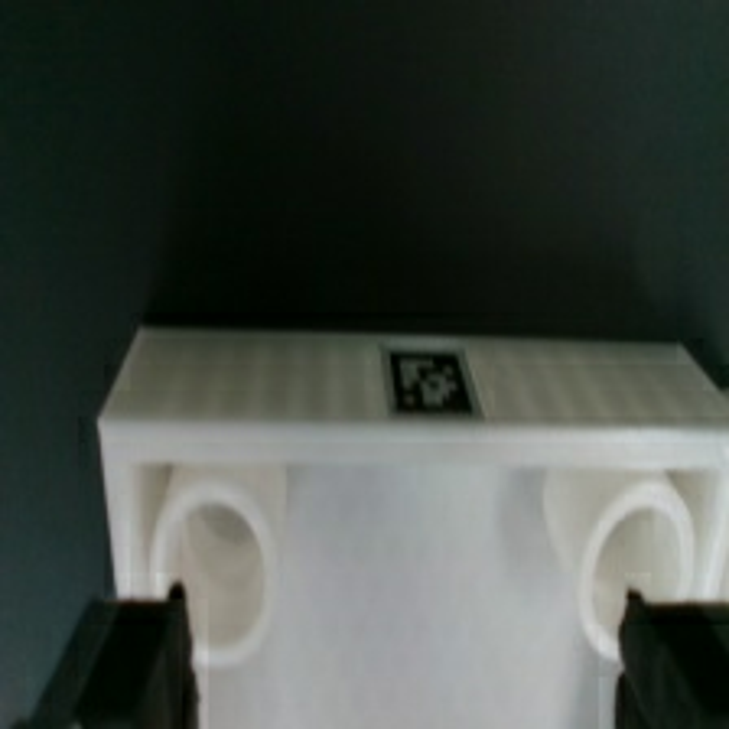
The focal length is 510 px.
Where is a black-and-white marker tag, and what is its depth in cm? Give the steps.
Location: (431, 379)
Edge pixels: (388, 382), (470, 382)
Apparent size = 470 − 388 = 82 px
Physical size ≈ 2.2 cm
Distance = focal length × physical size ÷ apparent size = 510 × 2.2 ÷ 82 = 13.7 cm
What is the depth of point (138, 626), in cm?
7.6
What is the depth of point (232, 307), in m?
0.147
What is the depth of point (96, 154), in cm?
13.5
